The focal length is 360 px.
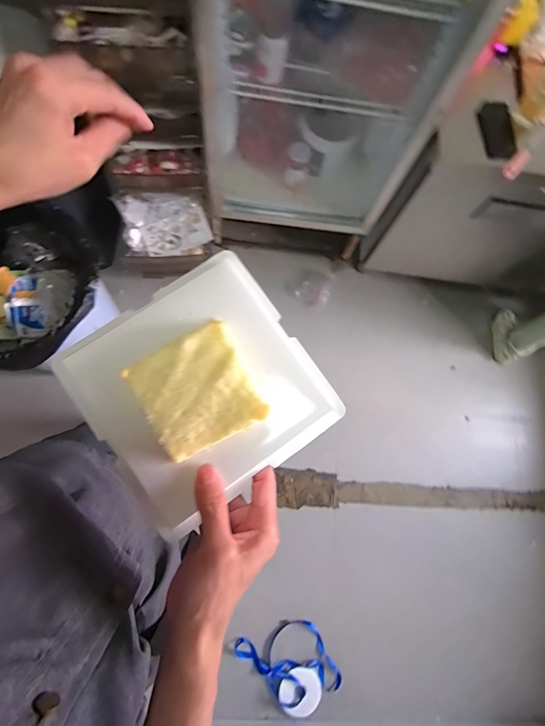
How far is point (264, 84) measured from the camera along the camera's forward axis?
3.059 feet

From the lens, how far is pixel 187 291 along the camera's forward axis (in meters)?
0.325

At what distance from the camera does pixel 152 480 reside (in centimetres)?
29.9

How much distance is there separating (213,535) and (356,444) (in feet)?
4.760

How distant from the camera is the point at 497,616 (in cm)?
138.1

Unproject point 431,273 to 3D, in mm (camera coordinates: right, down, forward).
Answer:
(680, -382, 1546)

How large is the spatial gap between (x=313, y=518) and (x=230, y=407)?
1.439 metres

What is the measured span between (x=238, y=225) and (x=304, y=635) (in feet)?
5.453

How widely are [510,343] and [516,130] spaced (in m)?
0.921

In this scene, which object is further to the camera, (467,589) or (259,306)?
(467,589)

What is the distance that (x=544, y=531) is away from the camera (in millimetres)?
1480

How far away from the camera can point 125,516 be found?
0.455 m

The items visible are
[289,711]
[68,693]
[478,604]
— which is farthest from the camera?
[478,604]

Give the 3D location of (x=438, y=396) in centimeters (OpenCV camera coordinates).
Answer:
(76.0, 15.2, 165.3)

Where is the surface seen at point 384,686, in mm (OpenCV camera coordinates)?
(416, 1200, 1338)

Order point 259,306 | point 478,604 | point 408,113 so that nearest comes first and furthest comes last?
point 259,306 < point 408,113 < point 478,604

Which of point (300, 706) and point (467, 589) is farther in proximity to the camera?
point (467, 589)

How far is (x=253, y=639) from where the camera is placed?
1358 millimetres

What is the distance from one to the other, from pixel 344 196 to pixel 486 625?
5.696 ft

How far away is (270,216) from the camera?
53.80 inches

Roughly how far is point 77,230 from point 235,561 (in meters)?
1.162

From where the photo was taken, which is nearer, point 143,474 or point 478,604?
point 143,474

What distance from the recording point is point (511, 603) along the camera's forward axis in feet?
4.566
